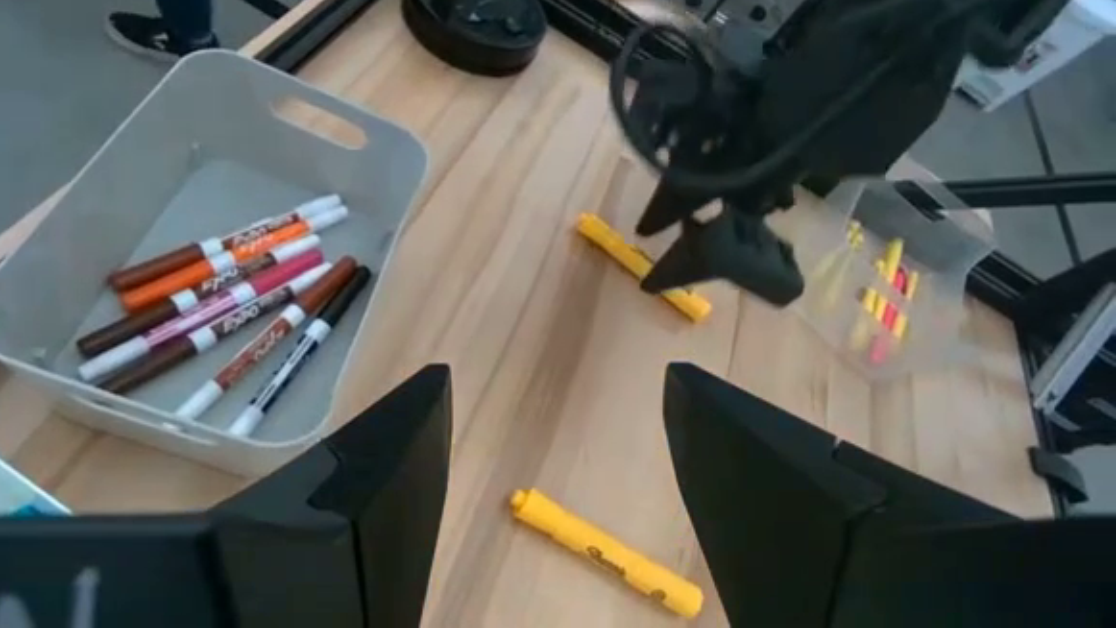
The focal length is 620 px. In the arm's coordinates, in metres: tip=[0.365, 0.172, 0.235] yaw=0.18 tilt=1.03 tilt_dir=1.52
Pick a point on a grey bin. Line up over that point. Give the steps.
Grey bin: at (175, 283)
Spot straight below the gripper: (351, 613)
Error right in the image ≈ -0.118 m
Error up in the image ≈ 0.146 m
Image right, in the arm's axes = (cos(yaw), sin(yaw)) = (cos(0.18), sin(0.18)) = (0.984, 0.179)
Image up, in the arm's axes = (-sin(yaw), cos(yaw)) = (-0.179, 0.984)
Move = error right · image right + error up · image up = -0.118 · (0.984, 0.179) + 0.146 · (-0.179, 0.984) = (-0.142, 0.123) m
Target = tip + move = (0.365, 0.172) + (-0.142, 0.123) = (0.223, 0.295) m
Length of the move = √((-0.142)² + 0.123²) = 0.188 m
Lined up already (within 0.02 m)? 0.188 ≥ 0.02, so no
